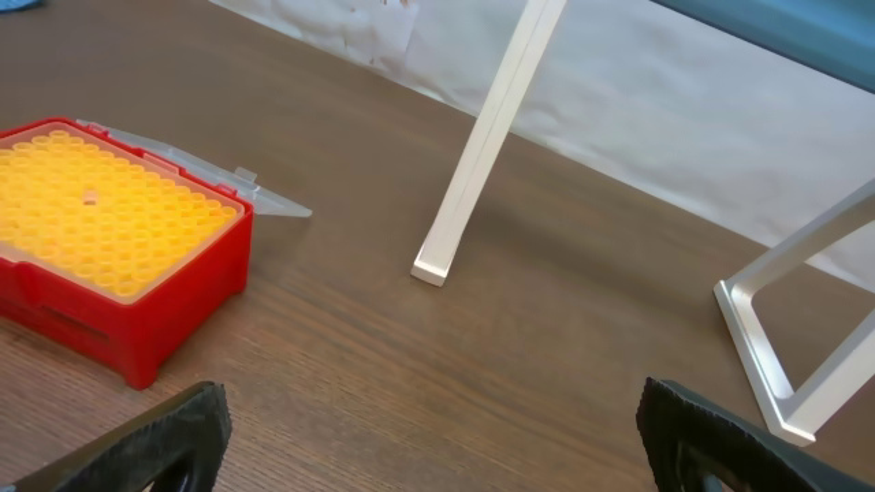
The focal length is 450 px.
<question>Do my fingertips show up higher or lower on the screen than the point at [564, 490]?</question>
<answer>higher</answer>
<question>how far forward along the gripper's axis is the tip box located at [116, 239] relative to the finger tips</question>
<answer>approximately 10.0 centimetres</answer>
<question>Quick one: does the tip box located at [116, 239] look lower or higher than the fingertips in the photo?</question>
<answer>higher</answer>
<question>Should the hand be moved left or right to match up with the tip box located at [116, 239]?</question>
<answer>left</answer>
